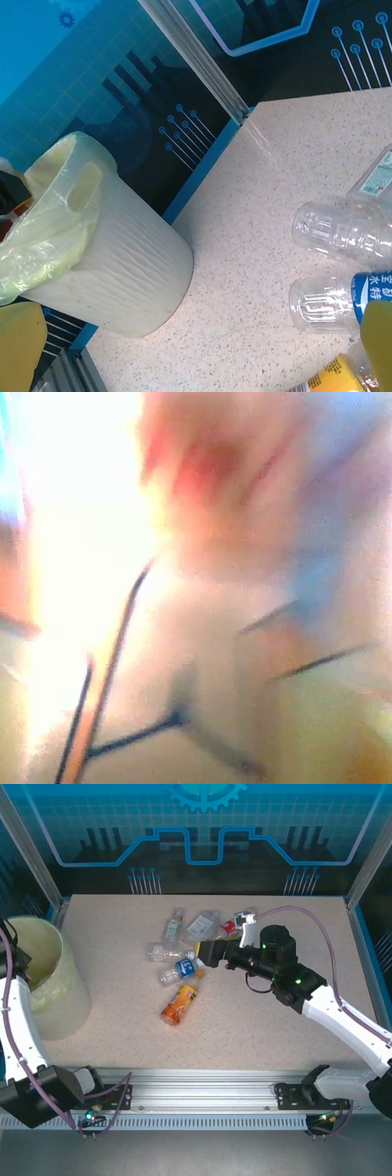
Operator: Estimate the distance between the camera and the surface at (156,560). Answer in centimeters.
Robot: ~12.8 cm
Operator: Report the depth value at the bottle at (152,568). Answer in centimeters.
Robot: ~12.7 cm
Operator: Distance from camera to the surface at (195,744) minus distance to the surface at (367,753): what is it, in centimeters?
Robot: ~3.0 cm
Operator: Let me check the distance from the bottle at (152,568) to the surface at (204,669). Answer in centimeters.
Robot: ~2.7 cm
